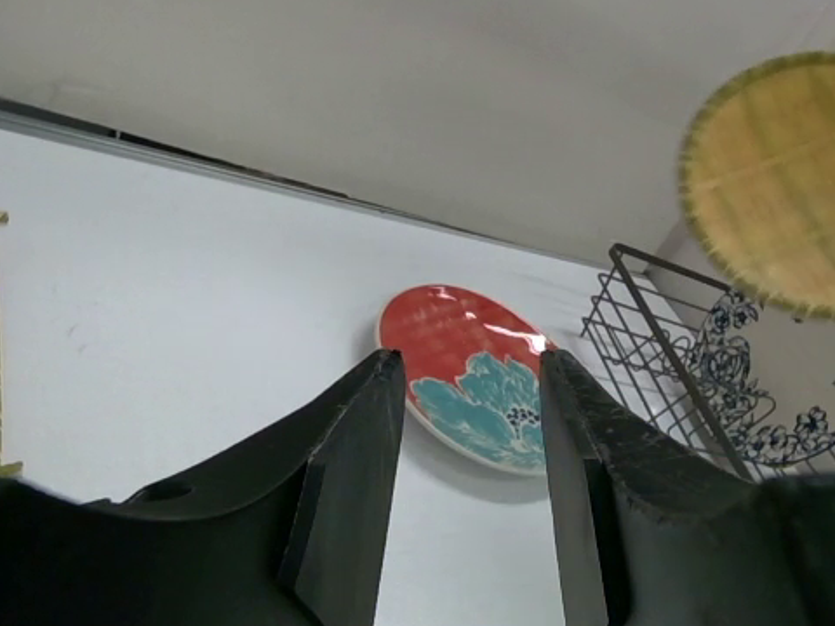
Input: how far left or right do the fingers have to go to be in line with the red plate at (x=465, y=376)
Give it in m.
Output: left 0.019 m
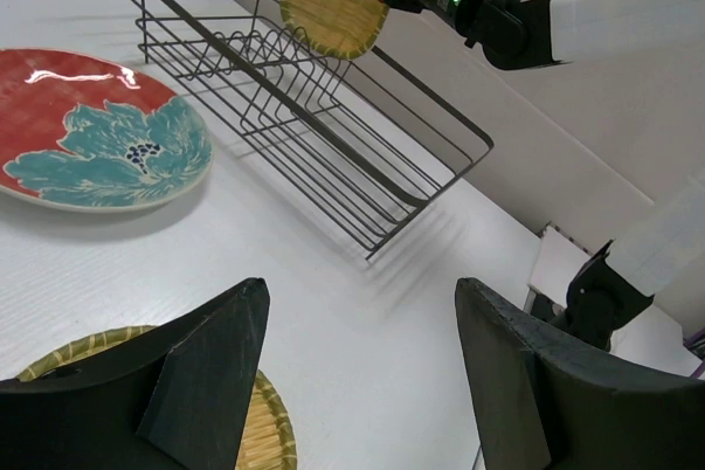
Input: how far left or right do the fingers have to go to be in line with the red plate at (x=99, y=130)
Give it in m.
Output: left 0.252 m
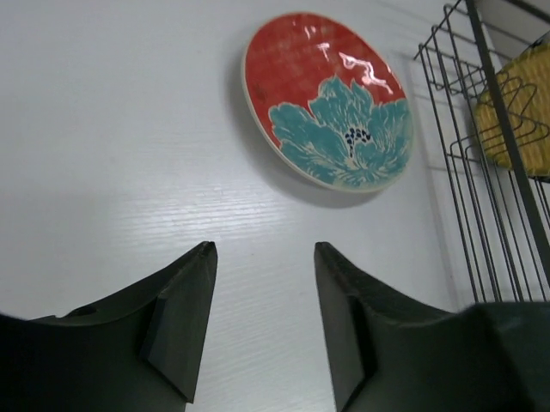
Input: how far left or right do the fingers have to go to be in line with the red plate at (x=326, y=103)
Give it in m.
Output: right 0.061 m
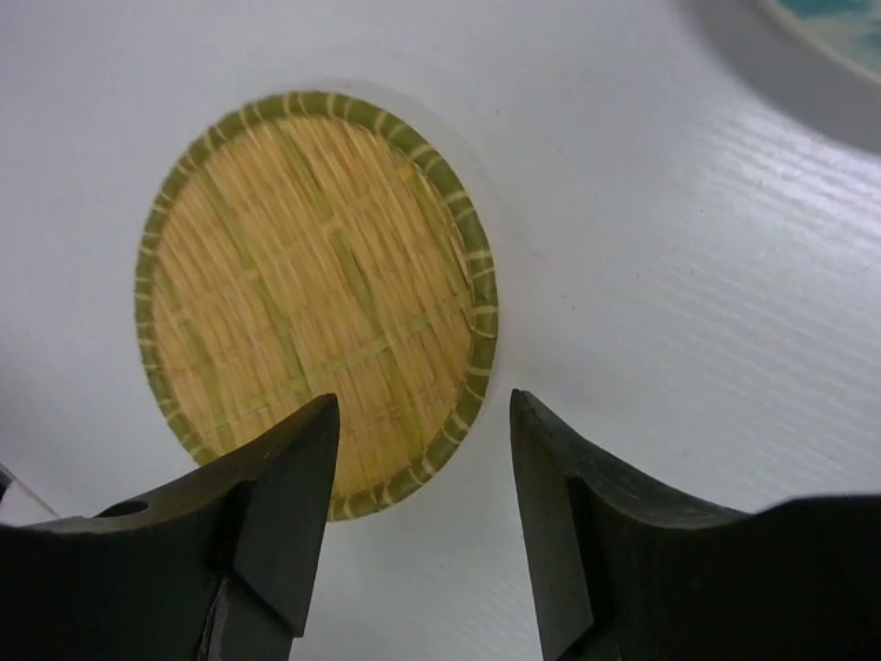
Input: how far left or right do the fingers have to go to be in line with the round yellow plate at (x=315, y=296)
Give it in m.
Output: left 0.050 m
